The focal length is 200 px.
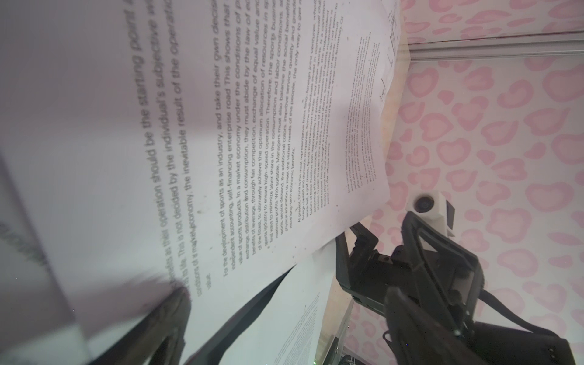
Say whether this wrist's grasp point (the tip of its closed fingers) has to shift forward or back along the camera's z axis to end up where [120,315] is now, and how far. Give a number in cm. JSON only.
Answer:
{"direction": "back", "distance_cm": 2.4}

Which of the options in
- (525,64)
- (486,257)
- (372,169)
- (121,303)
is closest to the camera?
(121,303)

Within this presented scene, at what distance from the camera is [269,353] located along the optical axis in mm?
180

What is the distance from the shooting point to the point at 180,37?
65mm

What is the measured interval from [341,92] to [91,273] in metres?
0.178

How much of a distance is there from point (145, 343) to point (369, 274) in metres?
0.212

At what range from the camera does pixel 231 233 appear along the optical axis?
10.7 centimetres

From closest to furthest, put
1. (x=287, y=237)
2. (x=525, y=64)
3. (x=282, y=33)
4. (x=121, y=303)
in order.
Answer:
(x=121, y=303), (x=282, y=33), (x=287, y=237), (x=525, y=64)

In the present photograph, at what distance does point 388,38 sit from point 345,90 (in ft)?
0.422

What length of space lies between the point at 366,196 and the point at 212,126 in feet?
0.703

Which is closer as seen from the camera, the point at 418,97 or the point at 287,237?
the point at 287,237

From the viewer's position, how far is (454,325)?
140 mm

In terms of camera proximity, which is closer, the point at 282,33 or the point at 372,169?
the point at 282,33

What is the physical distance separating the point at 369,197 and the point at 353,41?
0.163 m

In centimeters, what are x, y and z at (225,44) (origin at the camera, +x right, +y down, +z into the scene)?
(-2.3, -4.9, 7.9)

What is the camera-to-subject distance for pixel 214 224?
0.096 m

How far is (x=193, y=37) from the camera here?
0.225 ft

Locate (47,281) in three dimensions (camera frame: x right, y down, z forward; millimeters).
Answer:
(-62, 24, 53)

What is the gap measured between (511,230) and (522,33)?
16.60 inches

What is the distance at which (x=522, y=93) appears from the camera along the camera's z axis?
0.465 meters

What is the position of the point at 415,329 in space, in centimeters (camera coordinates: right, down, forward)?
(4.6, 4.9, 7.2)

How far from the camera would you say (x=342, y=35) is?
14.9 cm

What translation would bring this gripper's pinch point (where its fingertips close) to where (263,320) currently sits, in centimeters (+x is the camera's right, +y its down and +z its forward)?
(-1.5, 4.7, 6.1)

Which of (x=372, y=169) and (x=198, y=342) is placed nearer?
(x=198, y=342)

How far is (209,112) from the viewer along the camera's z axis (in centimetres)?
8.0

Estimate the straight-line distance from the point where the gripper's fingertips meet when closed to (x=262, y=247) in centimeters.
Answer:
4.1

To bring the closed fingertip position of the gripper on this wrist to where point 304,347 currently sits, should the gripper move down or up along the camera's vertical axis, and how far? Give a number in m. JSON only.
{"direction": "down", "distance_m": 0.166}
